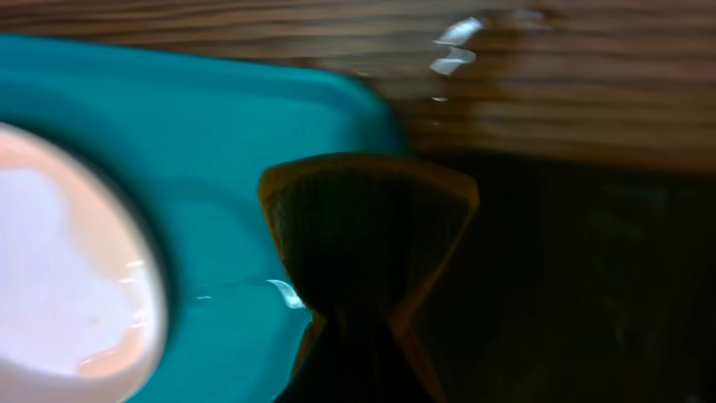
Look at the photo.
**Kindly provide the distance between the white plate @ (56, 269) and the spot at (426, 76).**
About 245 mm

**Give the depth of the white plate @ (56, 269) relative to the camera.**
About 221 mm

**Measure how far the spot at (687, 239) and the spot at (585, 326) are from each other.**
About 64 mm

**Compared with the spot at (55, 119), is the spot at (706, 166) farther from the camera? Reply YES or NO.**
NO

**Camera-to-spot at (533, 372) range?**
About 203 mm

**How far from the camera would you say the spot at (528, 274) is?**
About 188 mm

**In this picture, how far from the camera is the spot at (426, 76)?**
About 170 mm

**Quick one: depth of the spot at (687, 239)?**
About 174 mm

